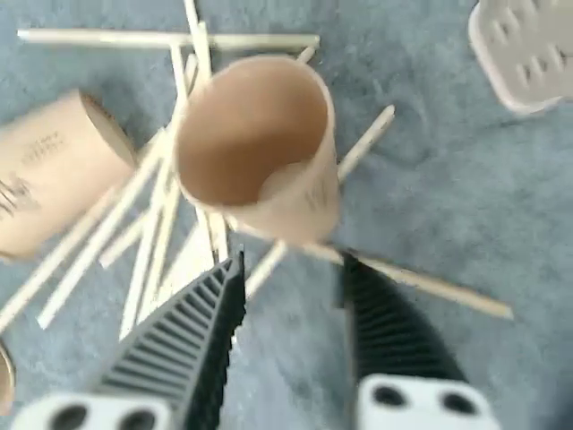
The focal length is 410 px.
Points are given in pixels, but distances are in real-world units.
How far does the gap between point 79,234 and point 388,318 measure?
225 mm

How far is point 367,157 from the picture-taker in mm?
235

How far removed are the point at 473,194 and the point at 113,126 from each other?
21.1cm

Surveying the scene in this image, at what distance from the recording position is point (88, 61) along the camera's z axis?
0.808 ft

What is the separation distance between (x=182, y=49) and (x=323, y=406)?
0.777ft

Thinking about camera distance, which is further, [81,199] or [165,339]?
[81,199]

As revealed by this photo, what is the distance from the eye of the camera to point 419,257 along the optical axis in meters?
0.245

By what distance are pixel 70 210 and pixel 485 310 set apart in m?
0.247

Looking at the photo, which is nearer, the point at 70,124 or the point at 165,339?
the point at 165,339

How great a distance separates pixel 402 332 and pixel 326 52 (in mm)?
176

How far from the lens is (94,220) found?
262 millimetres

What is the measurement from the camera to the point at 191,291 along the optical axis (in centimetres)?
10.7

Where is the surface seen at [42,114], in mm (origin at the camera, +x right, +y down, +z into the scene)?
(-117, -48, 203)

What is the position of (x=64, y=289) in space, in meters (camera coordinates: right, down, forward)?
(-0.140, 0.052, 0.268)

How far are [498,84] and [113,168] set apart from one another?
213 mm

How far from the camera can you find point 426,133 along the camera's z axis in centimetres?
23.2

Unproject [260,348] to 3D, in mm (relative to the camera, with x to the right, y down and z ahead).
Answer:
(-11, 89, 264)

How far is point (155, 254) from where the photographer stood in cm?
25.7

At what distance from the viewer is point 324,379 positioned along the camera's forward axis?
263 millimetres

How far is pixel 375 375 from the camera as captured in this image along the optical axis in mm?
81
